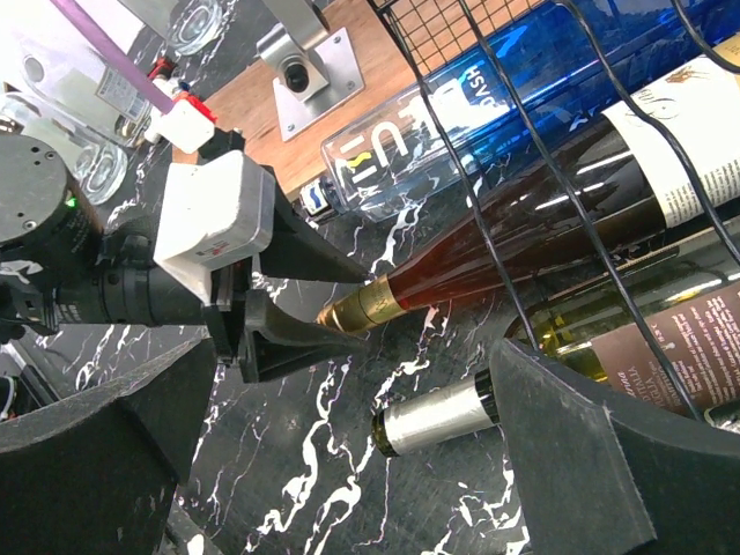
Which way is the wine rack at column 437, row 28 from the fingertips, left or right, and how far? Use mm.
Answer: Around 79 millimeters to the right.
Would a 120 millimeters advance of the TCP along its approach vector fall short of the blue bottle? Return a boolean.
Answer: True
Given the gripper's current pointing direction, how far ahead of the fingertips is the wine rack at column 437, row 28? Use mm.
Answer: 382 millimeters along the approach axis.
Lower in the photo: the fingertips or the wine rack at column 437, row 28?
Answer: The fingertips are lower in the photo.
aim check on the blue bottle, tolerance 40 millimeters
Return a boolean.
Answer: False
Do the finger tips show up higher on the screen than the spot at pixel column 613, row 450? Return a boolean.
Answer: True.
